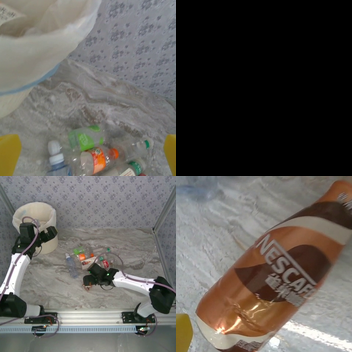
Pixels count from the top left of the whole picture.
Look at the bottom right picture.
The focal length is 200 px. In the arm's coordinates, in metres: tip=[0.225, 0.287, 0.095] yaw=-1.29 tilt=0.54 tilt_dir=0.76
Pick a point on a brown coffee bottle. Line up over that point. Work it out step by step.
Brown coffee bottle: at (275, 282)
Where the gripper would land: (301, 304)
Offset right in the picture ≈ -0.012 m
Offset up in the picture ≈ 0.016 m
Picture right, in the arm's axes = (cos(yaw), sin(yaw)) = (cos(-1.29), sin(-1.29)) = (0.277, -0.961)
Picture up, in the arm's axes = (-sin(yaw), cos(yaw)) = (0.961, 0.277)
Move = offset right × picture right + offset up × picture up = -0.012 × (0.277, -0.961) + 0.016 × (0.961, 0.277) = (0.012, 0.016) m
Goal = tip + move = (0.225, 0.287) + (0.012, 0.016) = (0.237, 0.303) m
Length of the move = √(0.012² + 0.016²) = 0.02000 m
Already lined up (within 0.02 m)? 0.02000 ≥ 0.02, so no
